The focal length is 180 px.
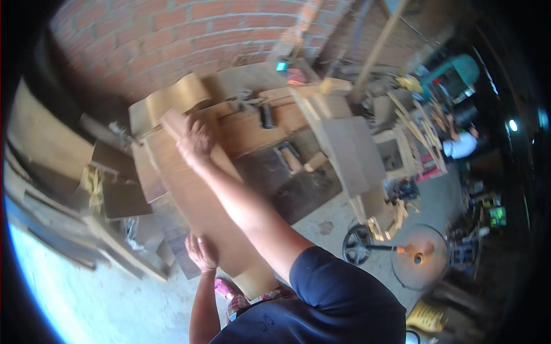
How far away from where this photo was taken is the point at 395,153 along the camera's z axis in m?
1.86

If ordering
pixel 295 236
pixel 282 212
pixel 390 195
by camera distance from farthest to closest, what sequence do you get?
pixel 390 195 → pixel 282 212 → pixel 295 236

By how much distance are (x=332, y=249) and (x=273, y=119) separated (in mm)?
1211

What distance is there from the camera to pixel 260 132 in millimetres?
587

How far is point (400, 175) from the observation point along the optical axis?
5.033 ft

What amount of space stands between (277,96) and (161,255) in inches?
45.86

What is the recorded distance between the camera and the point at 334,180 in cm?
63.2

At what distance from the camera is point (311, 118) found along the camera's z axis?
65.9 centimetres

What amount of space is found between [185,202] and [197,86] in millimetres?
403

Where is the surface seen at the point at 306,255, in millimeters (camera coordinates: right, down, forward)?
(43, 116, 224)

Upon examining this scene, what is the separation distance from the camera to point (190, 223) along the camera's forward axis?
424 millimetres

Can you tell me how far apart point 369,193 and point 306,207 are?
0.27m

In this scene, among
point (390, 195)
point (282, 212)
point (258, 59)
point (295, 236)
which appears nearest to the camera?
point (295, 236)

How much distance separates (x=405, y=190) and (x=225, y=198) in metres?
2.11

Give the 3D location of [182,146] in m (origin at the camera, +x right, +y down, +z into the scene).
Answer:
(-0.246, -0.068, 0.415)

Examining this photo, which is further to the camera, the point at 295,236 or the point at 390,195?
the point at 390,195

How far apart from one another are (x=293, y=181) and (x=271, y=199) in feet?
0.31

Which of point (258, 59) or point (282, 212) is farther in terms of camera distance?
point (258, 59)

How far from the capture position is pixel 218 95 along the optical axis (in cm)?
58.0

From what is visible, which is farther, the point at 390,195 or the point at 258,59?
the point at 390,195

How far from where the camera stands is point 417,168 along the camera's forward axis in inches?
47.25

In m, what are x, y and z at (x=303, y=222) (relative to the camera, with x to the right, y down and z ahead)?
(0.221, 0.401, 1.365)

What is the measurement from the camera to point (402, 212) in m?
1.58
